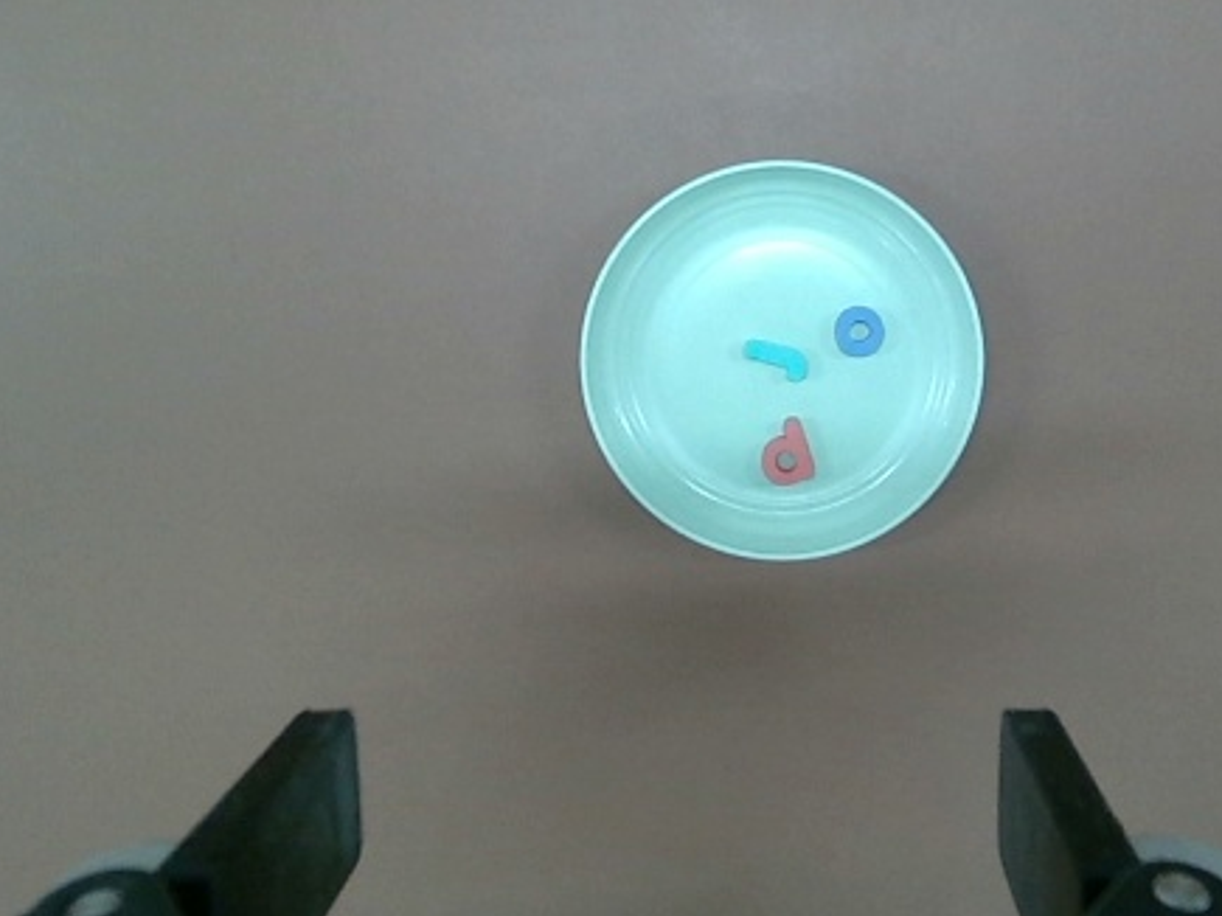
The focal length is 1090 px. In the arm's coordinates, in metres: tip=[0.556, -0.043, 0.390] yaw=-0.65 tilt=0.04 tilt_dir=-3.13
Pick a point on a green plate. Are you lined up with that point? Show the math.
Green plate: pixel (782, 307)
Going straight down, the gripper lands at: (755, 356)
Offset right in the image: about 0.014 m
Offset up in the image: about 0.024 m
Image right, in the arm's axes = (cos(yaw), sin(yaw)) = (cos(-0.65), sin(-0.65)) = (0.796, -0.605)
Image up, in the arm's axes = (-sin(yaw), cos(yaw)) = (0.605, 0.796)
Move = offset right * image right + offset up * image up = 0.014 * (0.796, -0.605) + 0.024 * (0.605, 0.796) = (0.026, 0.011) m
Target = tip + move = (0.556, -0.043) + (0.026, 0.011) = (0.582, -0.032) m
Length of the move = sqrt(0.026^2 + 0.011^2) = 0.028 m
Lined up (within 0.02 m)? 0.028 >= 0.02, so no
